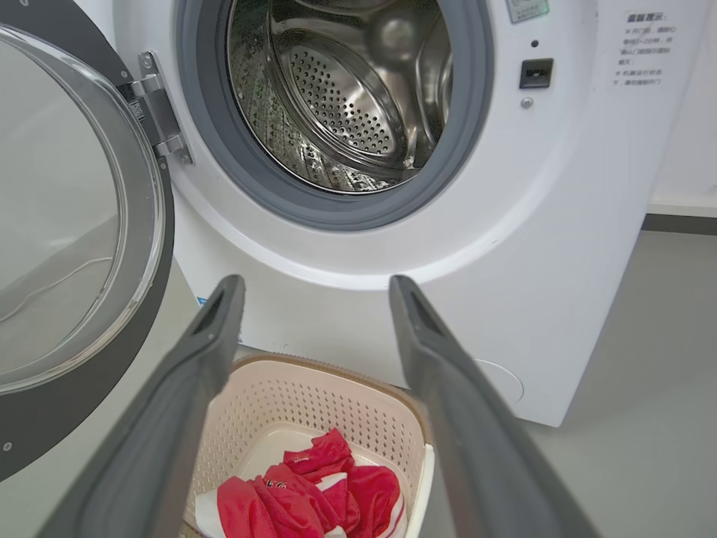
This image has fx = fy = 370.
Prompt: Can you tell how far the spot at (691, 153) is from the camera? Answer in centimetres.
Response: 80.8

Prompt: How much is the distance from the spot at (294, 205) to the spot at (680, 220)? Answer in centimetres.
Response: 89.7

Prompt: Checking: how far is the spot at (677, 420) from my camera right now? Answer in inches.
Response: 22.7

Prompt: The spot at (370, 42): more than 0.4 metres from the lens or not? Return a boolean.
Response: True

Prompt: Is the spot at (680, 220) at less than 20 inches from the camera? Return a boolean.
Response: False

